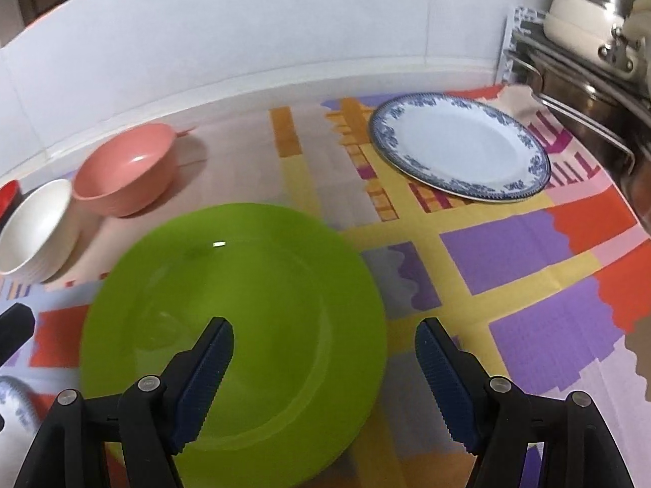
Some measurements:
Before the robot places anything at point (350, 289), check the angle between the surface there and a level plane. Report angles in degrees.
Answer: approx. 17°
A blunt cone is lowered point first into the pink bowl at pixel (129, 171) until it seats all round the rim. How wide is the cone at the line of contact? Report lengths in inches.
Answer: approx. 5 inches
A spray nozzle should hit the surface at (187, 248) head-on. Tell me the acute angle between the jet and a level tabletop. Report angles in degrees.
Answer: approx. 66°
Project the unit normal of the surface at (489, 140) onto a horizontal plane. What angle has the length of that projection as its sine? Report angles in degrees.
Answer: approx. 2°
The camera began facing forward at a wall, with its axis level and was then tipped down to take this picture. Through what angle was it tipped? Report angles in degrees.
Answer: approx. 52°
